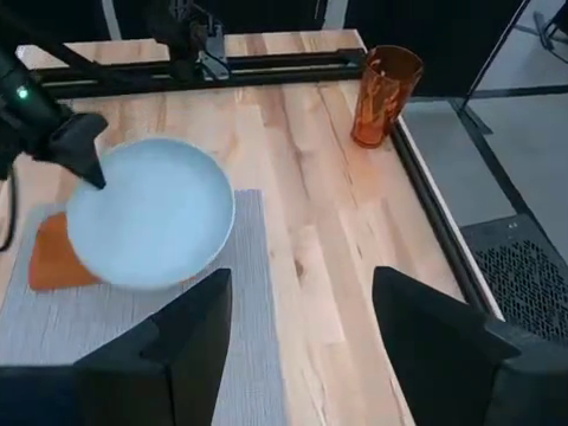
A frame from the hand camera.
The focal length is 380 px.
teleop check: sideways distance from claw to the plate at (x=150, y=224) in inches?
6.0 left
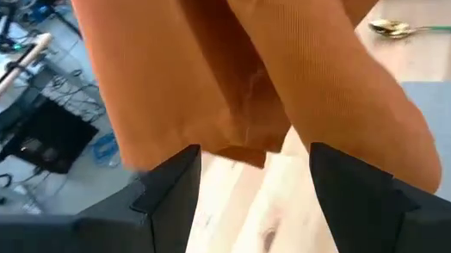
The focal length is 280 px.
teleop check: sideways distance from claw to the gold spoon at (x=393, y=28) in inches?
8.9 right
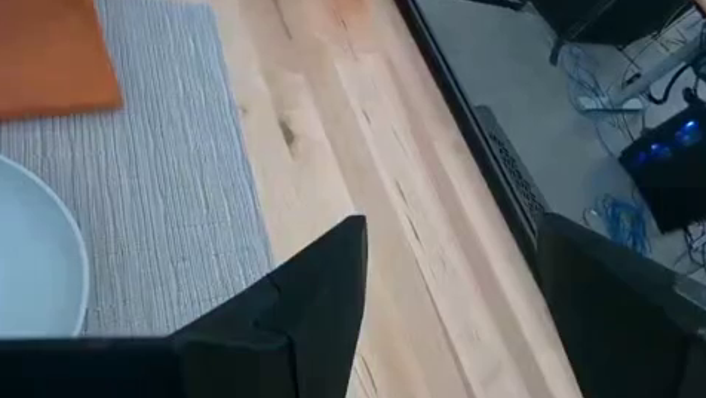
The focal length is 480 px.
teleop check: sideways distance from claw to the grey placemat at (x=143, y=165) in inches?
8.1 left
